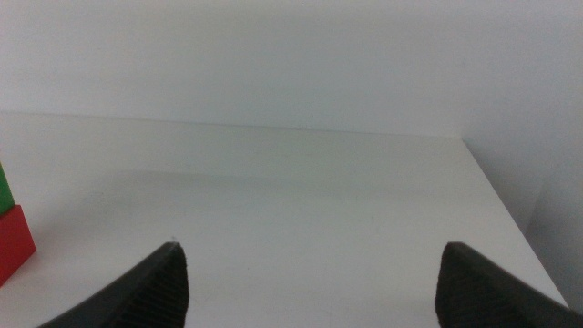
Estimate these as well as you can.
The depth of the surface at (251, 165) is 21 in.
Between the surface at (26, 32) and the surface at (437, 247), the one that lies farther from the camera is the surface at (26, 32).
Straight-line distance, the surface at (26, 32) to the surface at (342, 33): 18 in.
Comparing the surface at (366, 163) and the surface at (414, 136), the more distant object is the surface at (414, 136).
The surface at (342, 33) is at a depth of 23 in.
From where the picture was taken, the surface at (37, 26) is about 24 in away.
